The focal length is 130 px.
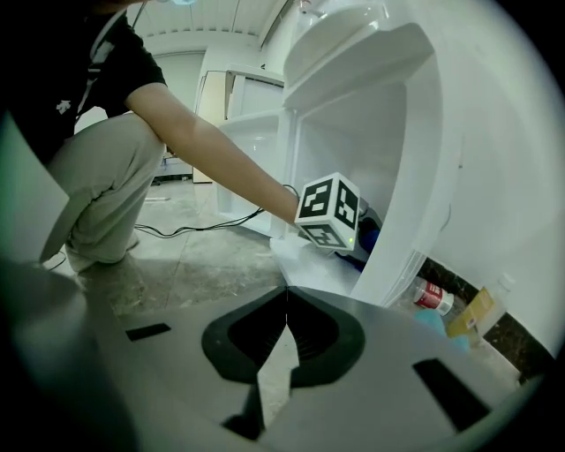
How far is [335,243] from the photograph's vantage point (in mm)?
173

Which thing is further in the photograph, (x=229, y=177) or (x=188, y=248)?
(x=188, y=248)

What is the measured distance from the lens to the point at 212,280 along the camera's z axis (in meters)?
0.284

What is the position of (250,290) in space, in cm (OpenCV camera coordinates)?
(-7.5, 15.0, 27.6)

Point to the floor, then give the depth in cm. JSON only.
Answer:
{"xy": [194, 264], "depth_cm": 32.1}

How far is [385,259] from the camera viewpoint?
12.3 cm

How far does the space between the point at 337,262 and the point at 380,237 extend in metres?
0.164

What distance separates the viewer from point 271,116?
28.2 centimetres

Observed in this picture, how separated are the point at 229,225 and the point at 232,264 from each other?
265 millimetres

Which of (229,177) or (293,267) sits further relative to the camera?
(293,267)

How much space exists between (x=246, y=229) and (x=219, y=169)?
0.379m

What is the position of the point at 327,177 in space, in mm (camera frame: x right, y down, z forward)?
(57, -60, 166)

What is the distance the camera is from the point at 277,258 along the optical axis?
0.318m

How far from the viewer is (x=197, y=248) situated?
15.22 inches

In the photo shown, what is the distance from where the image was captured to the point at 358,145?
289 millimetres

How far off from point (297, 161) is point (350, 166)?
0.500 feet

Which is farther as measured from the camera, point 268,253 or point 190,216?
point 190,216

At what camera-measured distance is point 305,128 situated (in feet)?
0.884
